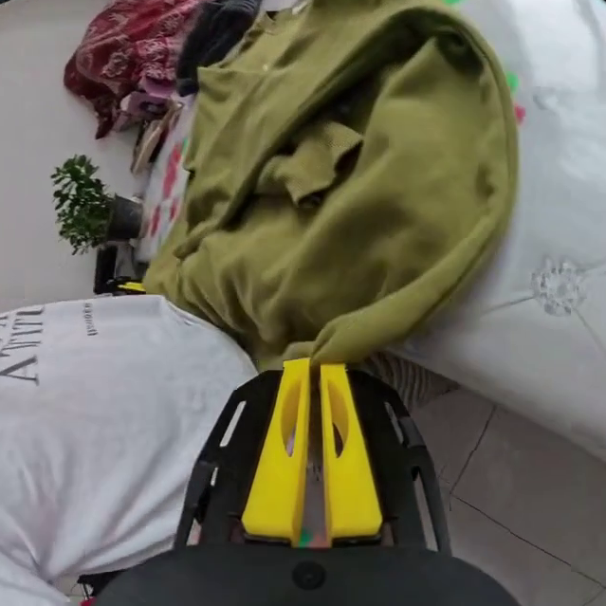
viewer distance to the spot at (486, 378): 11.3 cm.
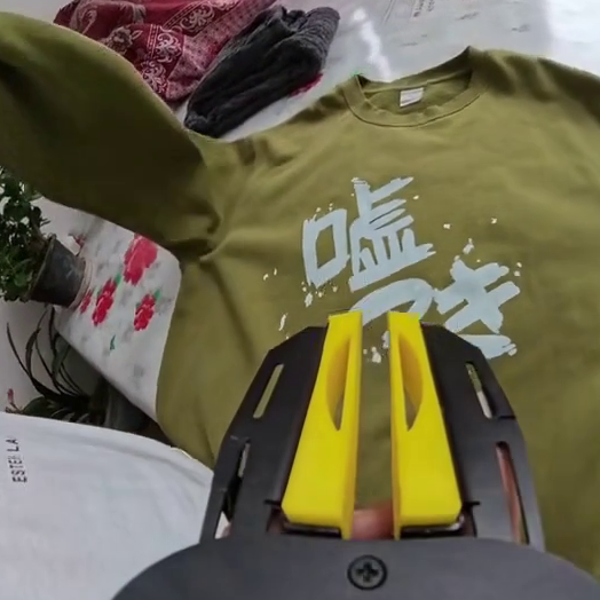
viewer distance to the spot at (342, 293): 38.4 cm.
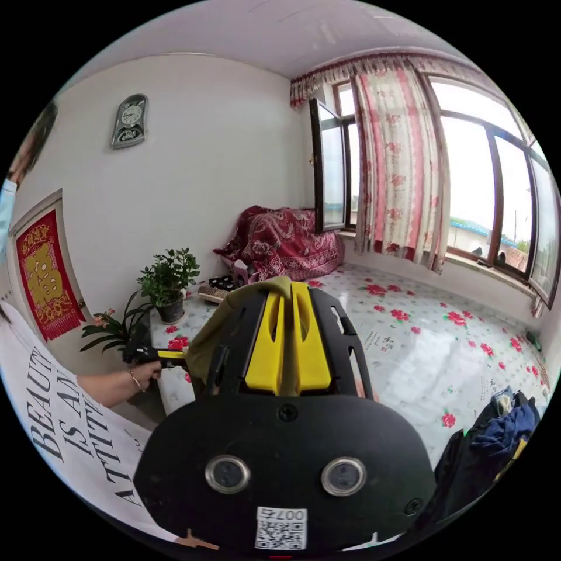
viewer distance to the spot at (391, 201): 125.2 cm.
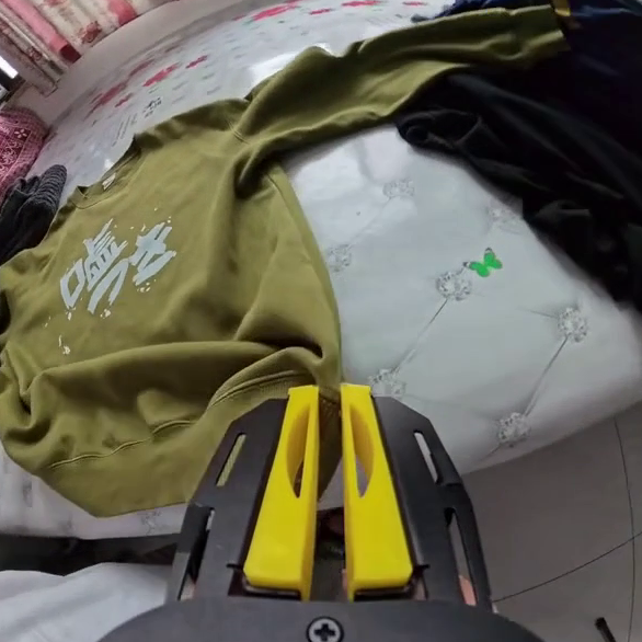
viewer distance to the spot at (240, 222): 40.1 cm.
